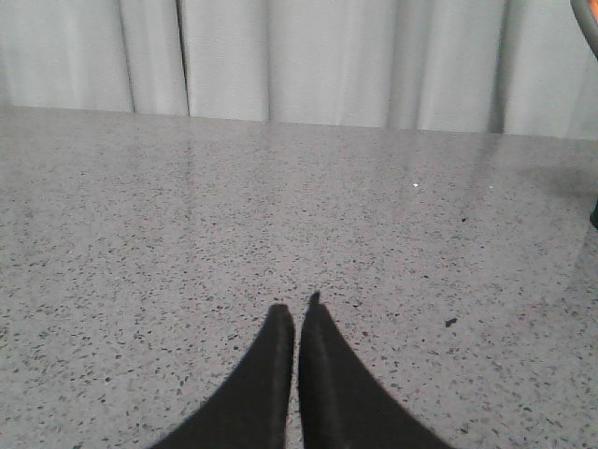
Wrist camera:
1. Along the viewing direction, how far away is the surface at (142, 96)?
Approximately 0.614 m.
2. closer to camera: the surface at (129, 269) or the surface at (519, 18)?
The surface at (129, 269).
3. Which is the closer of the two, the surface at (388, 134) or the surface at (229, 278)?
The surface at (229, 278).
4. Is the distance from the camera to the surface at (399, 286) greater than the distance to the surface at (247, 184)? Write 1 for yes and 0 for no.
0
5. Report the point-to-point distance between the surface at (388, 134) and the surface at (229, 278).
Approximately 0.371 m.
